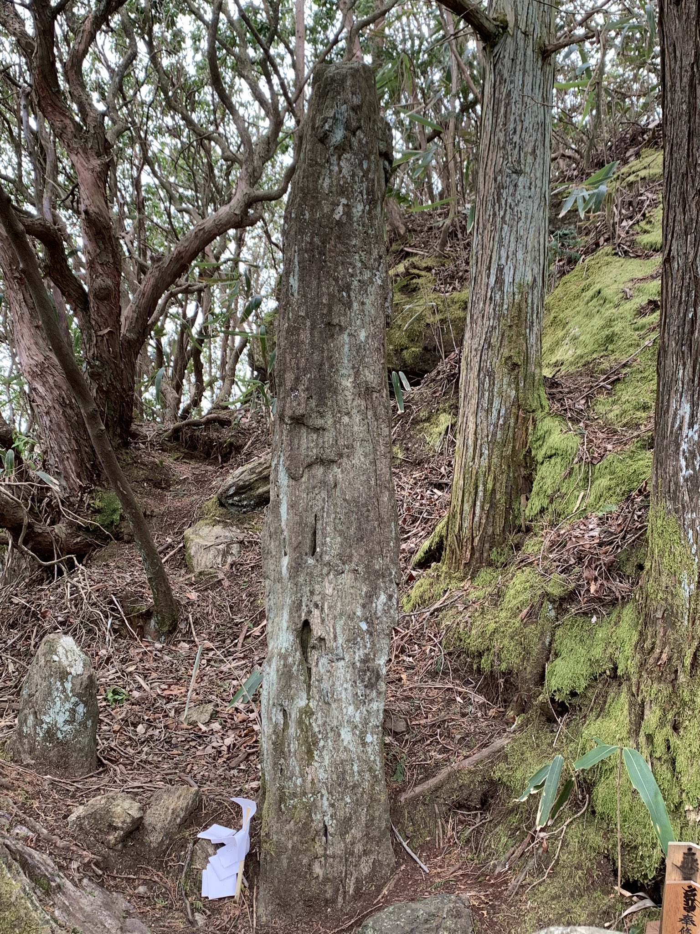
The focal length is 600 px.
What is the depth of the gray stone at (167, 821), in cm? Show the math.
Opposite edges: (196, 787), (149, 856)
Actual size ~ 35.3 cm
Size in the image = sqrt((196 - 149)**2 + (856 - 787)**2) = 83 px
Distance from the camera = focal length * actual size / size in the image = 600 * 35.3 / 83 = 255.2 cm
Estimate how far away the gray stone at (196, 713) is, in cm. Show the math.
Opposite edges: (184, 716), (212, 712)
Actual size ~ 16.2 cm
Size in the image = sqrt((212 - 184)**2 + (716 - 712)**2) = 28 px
Distance from the camera = focal length * actual size / size in the image = 600 * 16.2 / 28 = 347.1 cm
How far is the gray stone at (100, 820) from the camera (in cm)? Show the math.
Opposite edges: (67, 819), (142, 819)
Actual size ~ 30.2 cm
Size in the image = 142 - 67 = 75 px
Distance from the camera = focal length * actual size / size in the image = 600 * 30.2 / 75 = 241.6 cm
